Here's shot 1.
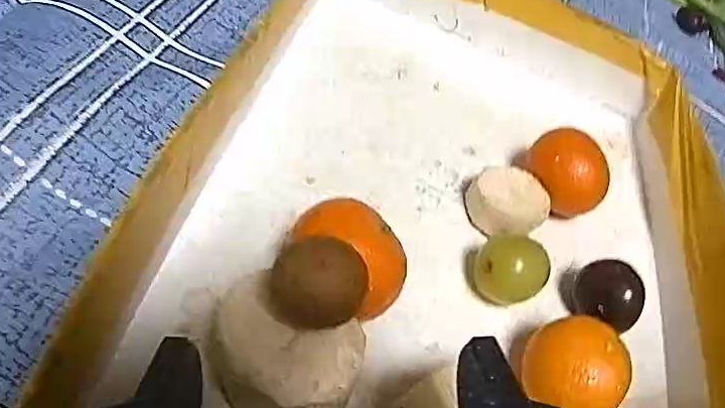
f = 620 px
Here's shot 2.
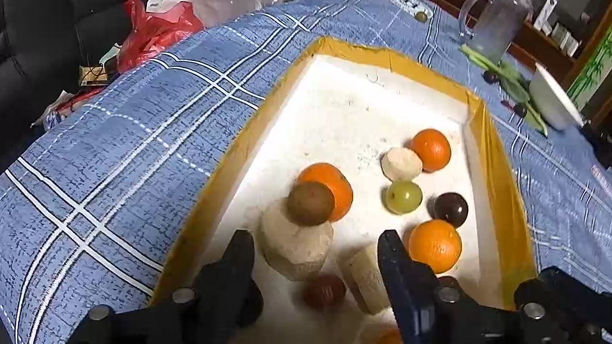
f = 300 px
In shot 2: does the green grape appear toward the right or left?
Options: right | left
right
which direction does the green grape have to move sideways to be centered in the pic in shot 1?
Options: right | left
left
